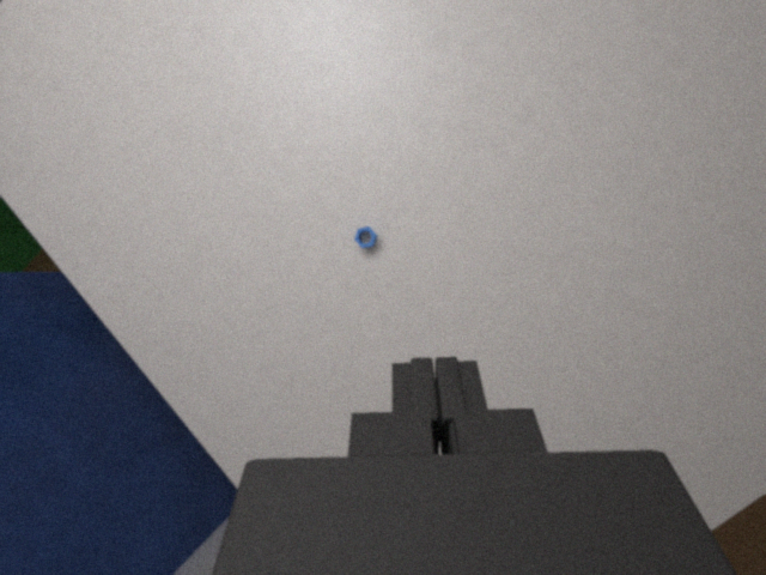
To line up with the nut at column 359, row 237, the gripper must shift left.
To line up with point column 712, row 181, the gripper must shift right.
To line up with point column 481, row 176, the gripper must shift right.
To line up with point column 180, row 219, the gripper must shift left.
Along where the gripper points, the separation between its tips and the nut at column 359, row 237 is 23.3 centimetres.
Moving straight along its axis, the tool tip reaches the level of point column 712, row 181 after 21.7 centimetres.
